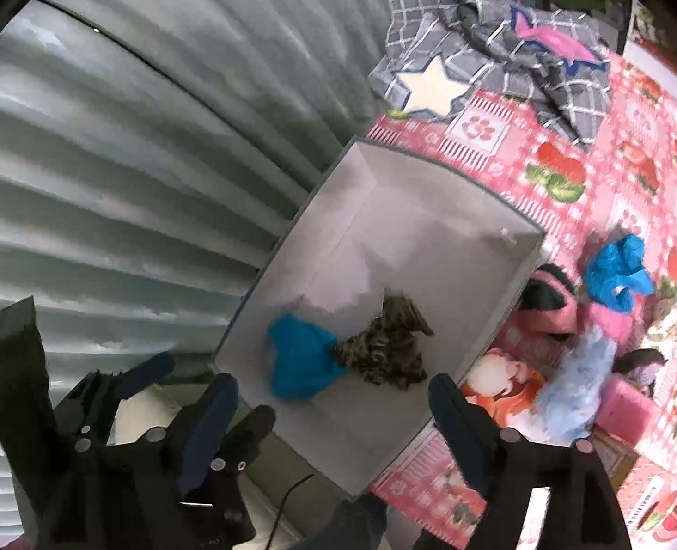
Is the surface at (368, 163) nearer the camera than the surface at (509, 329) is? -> No.
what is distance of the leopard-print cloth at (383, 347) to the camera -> 26.9 cm.
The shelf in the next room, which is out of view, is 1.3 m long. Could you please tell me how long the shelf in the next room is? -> It is 1.3 m long.
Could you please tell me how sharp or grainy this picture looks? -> The picture looks a little soft and grainy, though the main items can still be made out.
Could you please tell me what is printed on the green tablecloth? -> The tablecloth is actually pink and red, with strawberries and paw prints.
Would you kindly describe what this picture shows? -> A black gripper is held above an open, pale box containing a bright blue item and a brown patterned cloth, beside a colourful tablecloth with assorted soft items and a corrugated metal surface.
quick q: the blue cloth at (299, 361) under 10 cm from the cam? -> No.
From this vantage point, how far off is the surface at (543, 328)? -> 21.9 cm.
